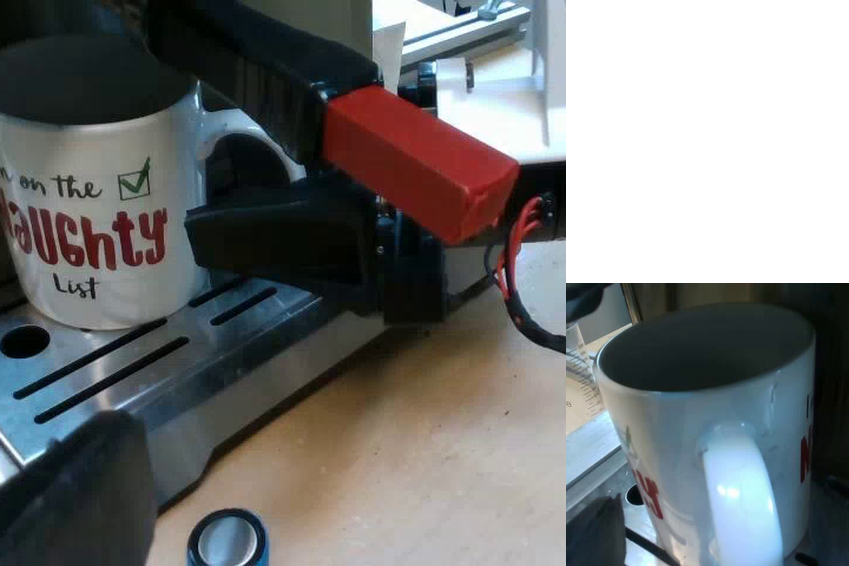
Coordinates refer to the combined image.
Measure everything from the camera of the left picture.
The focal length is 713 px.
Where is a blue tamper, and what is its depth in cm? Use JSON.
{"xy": [226, 540], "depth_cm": 22.3}
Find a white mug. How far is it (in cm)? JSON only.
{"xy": [88, 200], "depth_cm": 25.6}
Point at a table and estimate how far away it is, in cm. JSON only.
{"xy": [465, 425], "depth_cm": 35.4}
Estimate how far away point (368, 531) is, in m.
0.306
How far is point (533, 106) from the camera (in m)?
0.271
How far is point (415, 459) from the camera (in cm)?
33.6
